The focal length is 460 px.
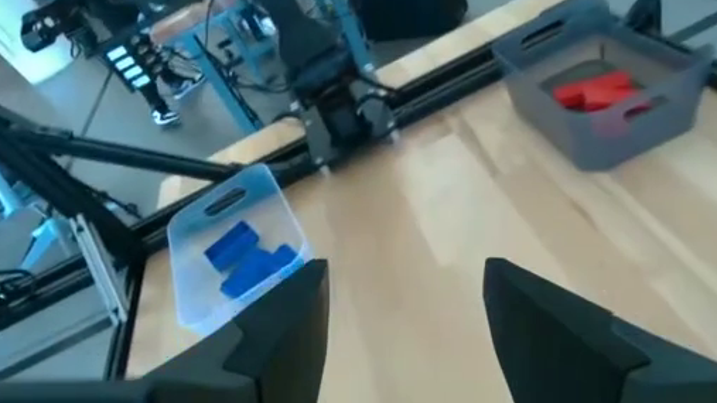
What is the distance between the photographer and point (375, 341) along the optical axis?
0.420m

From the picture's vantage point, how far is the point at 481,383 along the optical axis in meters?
0.355

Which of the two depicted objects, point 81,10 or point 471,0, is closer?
point 81,10

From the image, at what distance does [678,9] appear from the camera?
1883 millimetres

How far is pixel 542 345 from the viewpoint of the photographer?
7.8 cm

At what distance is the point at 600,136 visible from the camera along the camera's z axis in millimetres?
419

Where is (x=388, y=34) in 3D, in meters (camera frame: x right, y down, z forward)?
(0.166, -0.916, 2.503)

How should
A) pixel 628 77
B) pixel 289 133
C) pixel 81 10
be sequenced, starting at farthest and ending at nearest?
pixel 81 10 > pixel 289 133 > pixel 628 77

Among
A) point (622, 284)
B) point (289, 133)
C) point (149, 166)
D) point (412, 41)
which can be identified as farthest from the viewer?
point (412, 41)

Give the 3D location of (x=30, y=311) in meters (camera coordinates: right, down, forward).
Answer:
(-0.485, 0.163, 0.684)

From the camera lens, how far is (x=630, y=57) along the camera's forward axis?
51.0cm

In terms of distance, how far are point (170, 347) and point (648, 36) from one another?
2.210ft

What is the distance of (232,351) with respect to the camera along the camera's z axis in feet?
0.206

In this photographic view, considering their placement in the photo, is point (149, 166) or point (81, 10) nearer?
point (149, 166)

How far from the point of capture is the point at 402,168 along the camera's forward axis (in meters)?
0.573

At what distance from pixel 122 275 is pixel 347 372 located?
1.318 ft

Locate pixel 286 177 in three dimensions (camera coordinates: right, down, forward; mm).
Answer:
(-99, -34, 639)

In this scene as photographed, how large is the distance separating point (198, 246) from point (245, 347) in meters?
0.564

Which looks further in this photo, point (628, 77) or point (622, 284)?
point (628, 77)

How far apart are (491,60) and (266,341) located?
639mm

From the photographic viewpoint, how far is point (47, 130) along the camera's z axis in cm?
54.2

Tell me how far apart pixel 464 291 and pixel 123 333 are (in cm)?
42.4

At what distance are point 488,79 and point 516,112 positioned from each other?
8.3 cm
